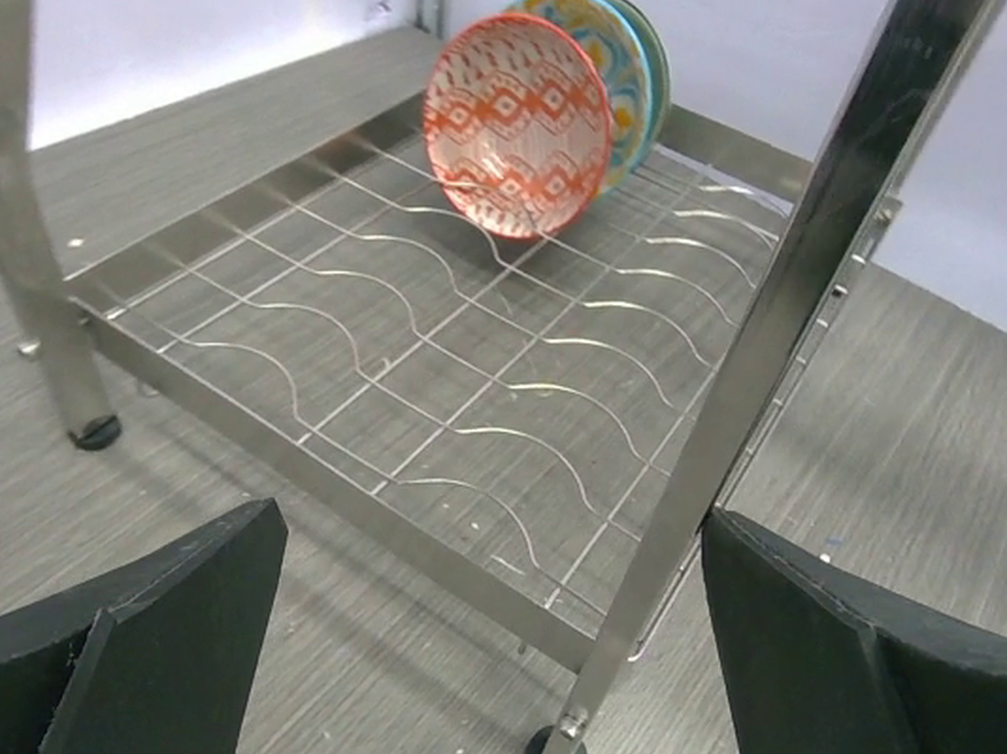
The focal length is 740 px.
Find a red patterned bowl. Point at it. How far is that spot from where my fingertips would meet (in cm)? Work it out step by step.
Where the fingertips would meet: at (489, 522), depth ≈ 14.9 cm
Red patterned bowl: at (519, 134), depth ≈ 45.0 cm
Forward = object depth - fingertip depth = 45.0 - 14.9 = 30.1 cm
Right of the fingertips ≈ 1.4 cm
Down from the fingertips ≈ -20.2 cm
Straight-line distance = √(forward² + right² + down²) = √(30.1² + 1.4² + (-20.2)²) = 36.3 cm
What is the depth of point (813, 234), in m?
0.119
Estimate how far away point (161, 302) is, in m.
0.418
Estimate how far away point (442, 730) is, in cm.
28.8
